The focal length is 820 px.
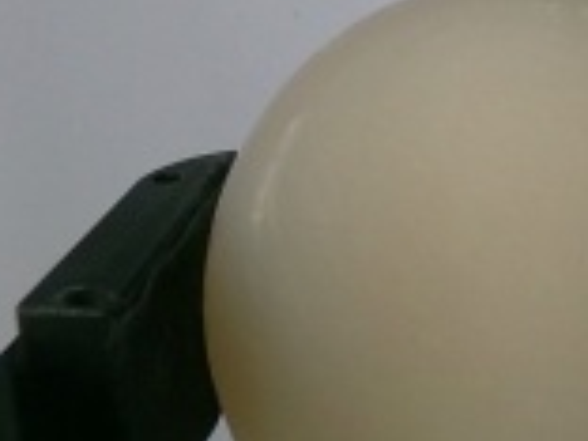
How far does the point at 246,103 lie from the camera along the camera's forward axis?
0.700ft

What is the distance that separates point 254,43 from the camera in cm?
21.4

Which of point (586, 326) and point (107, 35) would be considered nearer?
point (586, 326)

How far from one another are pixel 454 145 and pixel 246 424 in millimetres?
34

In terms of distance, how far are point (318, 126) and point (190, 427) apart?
32 millimetres

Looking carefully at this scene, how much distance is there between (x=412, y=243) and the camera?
0.242 ft

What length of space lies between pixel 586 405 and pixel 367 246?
0.079 ft

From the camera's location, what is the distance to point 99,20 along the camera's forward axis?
224 millimetres

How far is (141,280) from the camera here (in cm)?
7.4

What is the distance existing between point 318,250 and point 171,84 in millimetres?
150

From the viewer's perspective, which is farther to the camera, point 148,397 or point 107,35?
point 107,35

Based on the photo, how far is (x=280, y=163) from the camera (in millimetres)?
79

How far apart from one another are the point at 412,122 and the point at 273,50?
0.474 feet

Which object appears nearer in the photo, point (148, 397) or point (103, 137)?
point (148, 397)

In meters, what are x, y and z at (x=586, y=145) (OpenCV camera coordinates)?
(0.026, -0.007, 0.070)

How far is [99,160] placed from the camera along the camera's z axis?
8.70 inches

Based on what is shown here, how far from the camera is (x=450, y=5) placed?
0.08 metres

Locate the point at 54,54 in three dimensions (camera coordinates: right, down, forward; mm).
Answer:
(-62, -44, 226)

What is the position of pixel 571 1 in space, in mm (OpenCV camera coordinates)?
(26, -20, 73)

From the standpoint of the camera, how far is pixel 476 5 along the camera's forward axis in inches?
2.93
